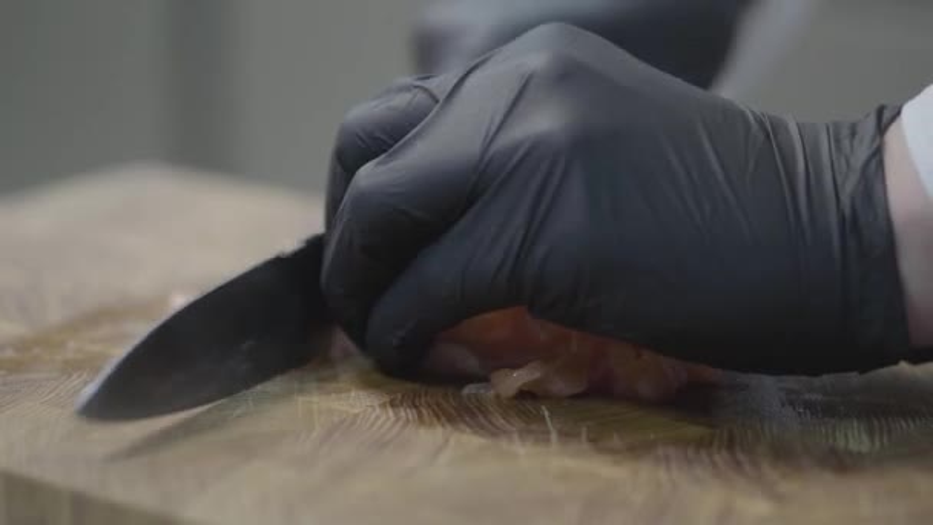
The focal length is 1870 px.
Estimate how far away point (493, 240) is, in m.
0.487
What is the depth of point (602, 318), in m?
0.483
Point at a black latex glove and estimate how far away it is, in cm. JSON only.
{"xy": [613, 214], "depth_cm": 47.8}
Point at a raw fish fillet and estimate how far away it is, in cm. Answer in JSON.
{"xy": [556, 359], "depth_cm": 51.7}
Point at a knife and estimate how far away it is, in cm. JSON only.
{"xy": [221, 343], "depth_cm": 51.0}
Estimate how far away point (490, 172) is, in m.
0.487
